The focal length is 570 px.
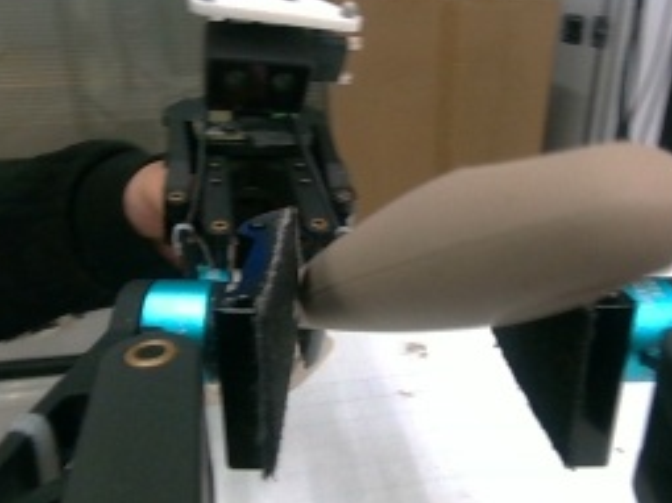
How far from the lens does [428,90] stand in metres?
1.843

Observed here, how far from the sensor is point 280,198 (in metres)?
0.243

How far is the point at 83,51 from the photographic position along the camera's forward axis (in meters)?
2.309

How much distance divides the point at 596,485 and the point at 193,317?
1.056ft

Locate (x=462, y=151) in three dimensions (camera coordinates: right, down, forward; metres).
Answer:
(0.432, -0.344, 1.951)

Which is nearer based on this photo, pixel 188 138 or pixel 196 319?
pixel 196 319

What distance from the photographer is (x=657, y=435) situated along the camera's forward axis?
0.241ft

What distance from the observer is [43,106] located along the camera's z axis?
237.0cm

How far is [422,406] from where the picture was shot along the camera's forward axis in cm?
39.2

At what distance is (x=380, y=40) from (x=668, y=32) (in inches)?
31.70

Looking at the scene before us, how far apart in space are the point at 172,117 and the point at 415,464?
241 millimetres

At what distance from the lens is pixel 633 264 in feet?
0.218

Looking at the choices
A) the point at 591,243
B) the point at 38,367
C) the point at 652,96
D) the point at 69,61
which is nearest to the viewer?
the point at 591,243

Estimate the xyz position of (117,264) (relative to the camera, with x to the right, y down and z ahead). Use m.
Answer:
(-0.128, 0.007, 0.335)

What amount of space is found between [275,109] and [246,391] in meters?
0.189

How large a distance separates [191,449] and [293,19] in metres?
0.194

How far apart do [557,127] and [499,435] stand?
6.990 ft

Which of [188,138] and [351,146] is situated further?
[351,146]

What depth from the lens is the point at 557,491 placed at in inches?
12.76

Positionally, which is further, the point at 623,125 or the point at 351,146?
the point at 351,146

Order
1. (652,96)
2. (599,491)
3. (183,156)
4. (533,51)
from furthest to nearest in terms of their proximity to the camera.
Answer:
(533,51)
(652,96)
(599,491)
(183,156)

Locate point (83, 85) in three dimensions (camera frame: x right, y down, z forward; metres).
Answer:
(-1.057, -0.696, 2.365)

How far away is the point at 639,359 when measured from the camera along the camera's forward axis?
0.082 meters
